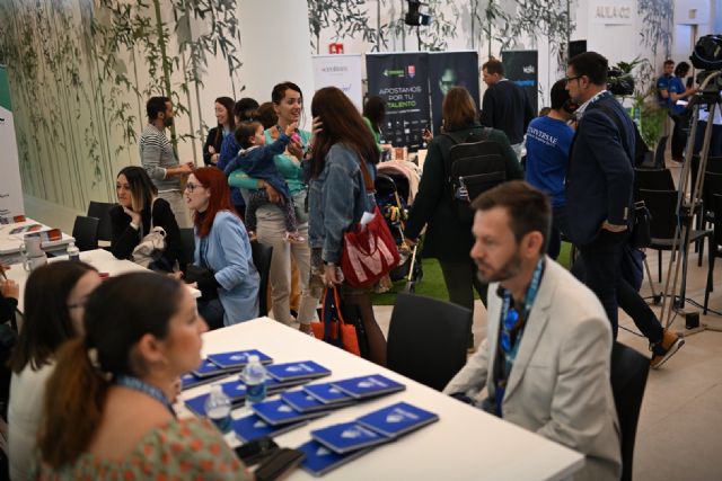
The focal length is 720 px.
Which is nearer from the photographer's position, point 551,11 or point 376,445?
point 376,445

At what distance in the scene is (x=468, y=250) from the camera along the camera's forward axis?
4.23 m

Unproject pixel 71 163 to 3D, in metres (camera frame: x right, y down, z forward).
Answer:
(-4.08, -1.08, 10.15)

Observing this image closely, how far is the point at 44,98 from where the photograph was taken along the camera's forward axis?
34.8 ft

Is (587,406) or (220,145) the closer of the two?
(587,406)

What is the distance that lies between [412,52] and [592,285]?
579 centimetres

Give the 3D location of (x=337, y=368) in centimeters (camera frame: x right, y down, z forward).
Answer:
(-8, 45, 254)

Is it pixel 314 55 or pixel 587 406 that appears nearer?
pixel 587 406

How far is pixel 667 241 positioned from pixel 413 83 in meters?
4.64

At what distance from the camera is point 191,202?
3756 millimetres

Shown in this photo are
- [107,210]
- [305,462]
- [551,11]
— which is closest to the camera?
[305,462]

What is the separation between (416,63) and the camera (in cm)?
898

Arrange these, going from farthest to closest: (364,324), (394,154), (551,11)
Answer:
1. (551,11)
2. (394,154)
3. (364,324)

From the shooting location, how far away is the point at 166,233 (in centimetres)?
434

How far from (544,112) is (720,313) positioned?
2575mm

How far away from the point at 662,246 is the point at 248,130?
3.00 metres

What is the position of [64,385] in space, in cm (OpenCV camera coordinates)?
(-60, 30, 147)

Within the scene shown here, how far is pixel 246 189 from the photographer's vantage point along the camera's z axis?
4.81 metres

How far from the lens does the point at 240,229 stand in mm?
3797

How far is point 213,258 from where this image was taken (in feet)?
12.5

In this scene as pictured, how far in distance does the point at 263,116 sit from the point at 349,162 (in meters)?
1.93

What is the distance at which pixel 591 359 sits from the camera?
1.97 metres

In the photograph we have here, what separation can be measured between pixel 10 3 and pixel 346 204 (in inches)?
377
